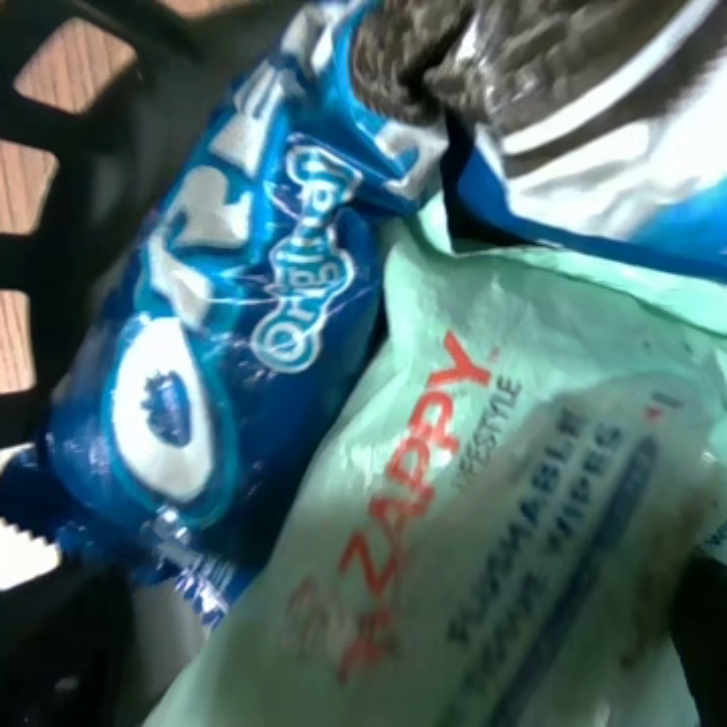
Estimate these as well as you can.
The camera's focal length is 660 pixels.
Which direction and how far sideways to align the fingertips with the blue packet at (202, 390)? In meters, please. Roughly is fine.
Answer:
left 0.03
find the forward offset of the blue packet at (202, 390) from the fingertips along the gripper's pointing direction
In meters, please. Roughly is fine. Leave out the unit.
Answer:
0.01
